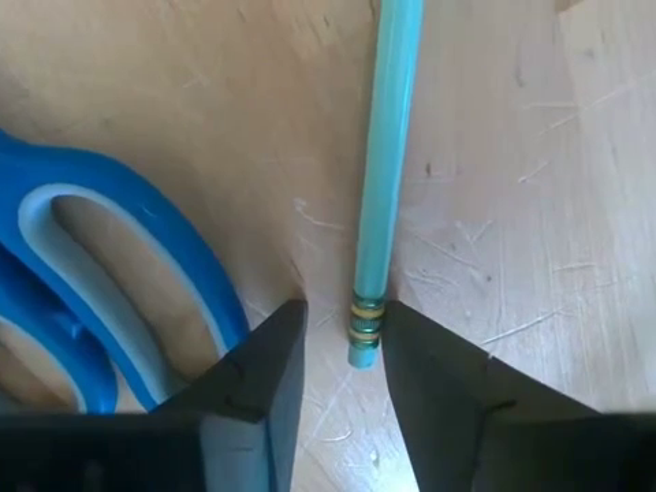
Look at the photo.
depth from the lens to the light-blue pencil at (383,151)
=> 8.6 cm.
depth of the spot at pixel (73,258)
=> 9.5 cm.
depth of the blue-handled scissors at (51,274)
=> 9.4 cm.
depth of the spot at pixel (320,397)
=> 11.5 cm.
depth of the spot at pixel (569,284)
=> 10.3 cm.
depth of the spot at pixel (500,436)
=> 5.5 cm.
